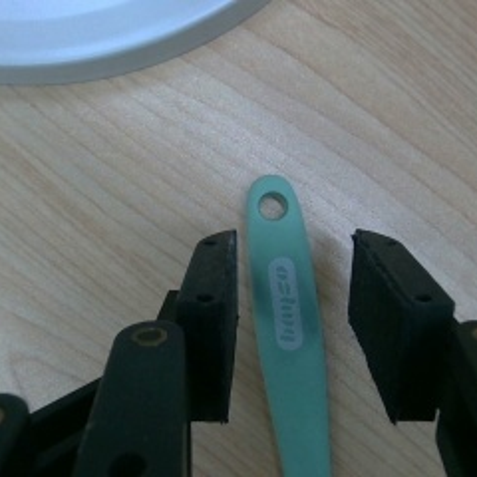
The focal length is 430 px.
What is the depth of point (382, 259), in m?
0.084
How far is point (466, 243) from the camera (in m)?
0.124
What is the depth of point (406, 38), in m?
0.124
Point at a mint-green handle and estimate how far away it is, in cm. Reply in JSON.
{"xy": [287, 322], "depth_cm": 11.8}
